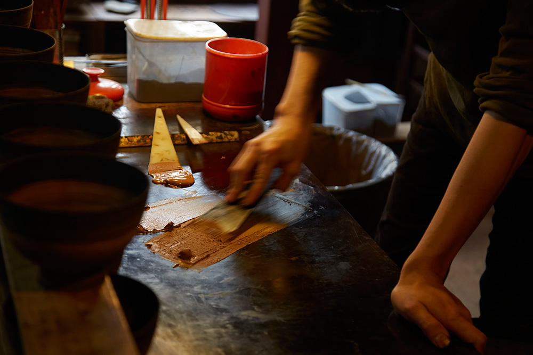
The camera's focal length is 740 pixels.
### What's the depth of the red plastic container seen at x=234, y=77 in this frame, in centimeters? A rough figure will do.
Close to 136 centimeters.

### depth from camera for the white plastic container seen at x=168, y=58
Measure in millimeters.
About 1415 millimeters from the camera.

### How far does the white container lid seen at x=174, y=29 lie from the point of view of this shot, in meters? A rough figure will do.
About 1.45 meters.

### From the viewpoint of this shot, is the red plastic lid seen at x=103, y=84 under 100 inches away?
Yes.

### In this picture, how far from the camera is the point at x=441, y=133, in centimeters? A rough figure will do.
That's 136 centimeters.

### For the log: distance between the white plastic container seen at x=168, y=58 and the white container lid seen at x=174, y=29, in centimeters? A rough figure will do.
Roughly 7 centimeters in a straight line.

